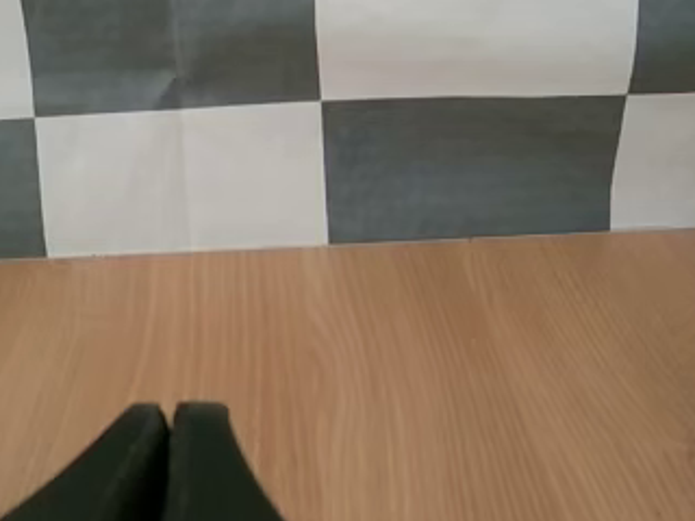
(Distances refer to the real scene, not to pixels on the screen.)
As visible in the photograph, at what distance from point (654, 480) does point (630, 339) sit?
0.287ft

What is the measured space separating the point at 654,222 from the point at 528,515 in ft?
0.768

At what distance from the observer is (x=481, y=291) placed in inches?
16.94

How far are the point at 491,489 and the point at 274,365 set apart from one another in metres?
0.110

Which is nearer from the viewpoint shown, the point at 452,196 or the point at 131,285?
the point at 131,285

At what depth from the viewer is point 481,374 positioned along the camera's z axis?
376 millimetres

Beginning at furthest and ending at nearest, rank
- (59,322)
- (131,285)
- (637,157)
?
(637,157), (131,285), (59,322)

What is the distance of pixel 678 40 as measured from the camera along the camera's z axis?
1.418 ft

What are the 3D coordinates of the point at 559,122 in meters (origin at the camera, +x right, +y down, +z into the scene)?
(0.111, -0.073, 0.453)

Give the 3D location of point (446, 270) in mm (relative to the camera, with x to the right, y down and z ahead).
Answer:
(51, 5, 448)

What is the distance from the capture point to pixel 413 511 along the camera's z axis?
0.309 meters

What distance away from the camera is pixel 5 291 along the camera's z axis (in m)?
0.427

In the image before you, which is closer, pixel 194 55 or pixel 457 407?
pixel 457 407

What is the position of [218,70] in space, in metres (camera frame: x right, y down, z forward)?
(-0.069, -0.101, 0.440)

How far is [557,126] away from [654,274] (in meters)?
0.090

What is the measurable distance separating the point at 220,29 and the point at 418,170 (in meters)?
0.131

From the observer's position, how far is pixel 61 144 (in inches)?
17.58

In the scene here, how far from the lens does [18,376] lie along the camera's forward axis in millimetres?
370

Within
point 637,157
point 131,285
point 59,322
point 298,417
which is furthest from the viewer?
point 637,157

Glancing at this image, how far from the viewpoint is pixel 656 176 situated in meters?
0.470

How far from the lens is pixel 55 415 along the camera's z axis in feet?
1.139

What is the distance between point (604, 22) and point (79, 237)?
0.300m

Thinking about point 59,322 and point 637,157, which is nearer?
point 59,322
